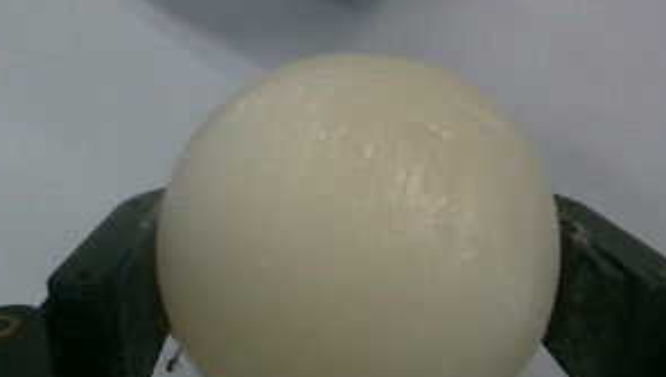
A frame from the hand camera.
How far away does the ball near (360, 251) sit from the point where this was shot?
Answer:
0.070 metres
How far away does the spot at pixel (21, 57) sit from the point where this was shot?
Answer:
0.175 metres
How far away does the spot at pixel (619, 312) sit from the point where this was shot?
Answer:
0.071 metres
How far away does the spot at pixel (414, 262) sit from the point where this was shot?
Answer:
0.070 metres
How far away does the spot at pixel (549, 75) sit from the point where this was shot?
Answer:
0.162 metres
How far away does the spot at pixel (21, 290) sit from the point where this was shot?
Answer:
0.149 metres
